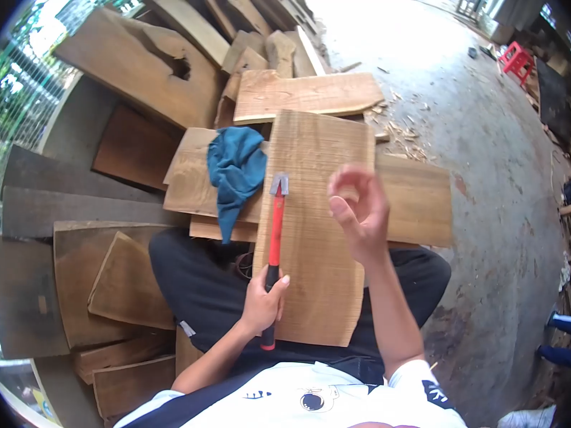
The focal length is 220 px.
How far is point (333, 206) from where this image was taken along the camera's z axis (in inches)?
9.61

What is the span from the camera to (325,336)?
1.315ft

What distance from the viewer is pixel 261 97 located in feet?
2.35

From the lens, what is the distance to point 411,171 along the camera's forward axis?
46.5 centimetres

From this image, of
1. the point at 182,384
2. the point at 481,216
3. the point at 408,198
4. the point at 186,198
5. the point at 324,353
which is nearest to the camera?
the point at 182,384

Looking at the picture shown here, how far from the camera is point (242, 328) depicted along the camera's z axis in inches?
12.90

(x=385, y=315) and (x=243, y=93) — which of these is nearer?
(x=385, y=315)

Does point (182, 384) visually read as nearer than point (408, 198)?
Yes

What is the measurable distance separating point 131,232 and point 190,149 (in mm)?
312

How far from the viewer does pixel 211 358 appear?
0.31 meters

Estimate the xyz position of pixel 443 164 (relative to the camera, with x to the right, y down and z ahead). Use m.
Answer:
(0.867, -0.278, 0.961)

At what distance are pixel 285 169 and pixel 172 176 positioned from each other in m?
0.31

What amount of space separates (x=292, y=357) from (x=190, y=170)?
0.50m

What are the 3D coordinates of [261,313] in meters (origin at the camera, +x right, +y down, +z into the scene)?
(-0.041, 0.163, 0.334)

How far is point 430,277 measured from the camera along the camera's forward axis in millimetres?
458

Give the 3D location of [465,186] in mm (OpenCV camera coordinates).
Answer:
(1005, -163, 921)

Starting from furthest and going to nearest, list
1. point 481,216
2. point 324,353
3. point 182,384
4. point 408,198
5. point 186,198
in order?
point 481,216
point 186,198
point 408,198
point 324,353
point 182,384

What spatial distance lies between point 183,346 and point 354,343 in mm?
681

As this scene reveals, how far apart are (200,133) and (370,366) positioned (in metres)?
0.71

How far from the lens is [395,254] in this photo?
579 mm

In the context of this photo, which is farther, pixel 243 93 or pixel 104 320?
pixel 243 93

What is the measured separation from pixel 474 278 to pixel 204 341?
1245mm

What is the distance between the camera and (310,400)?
20.9 centimetres
